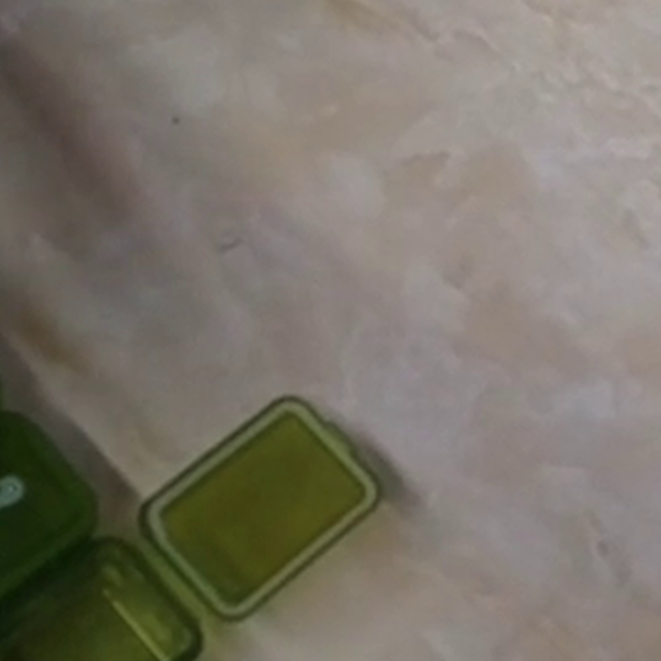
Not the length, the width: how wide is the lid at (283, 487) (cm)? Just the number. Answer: 2.8
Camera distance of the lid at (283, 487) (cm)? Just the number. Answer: 24.2
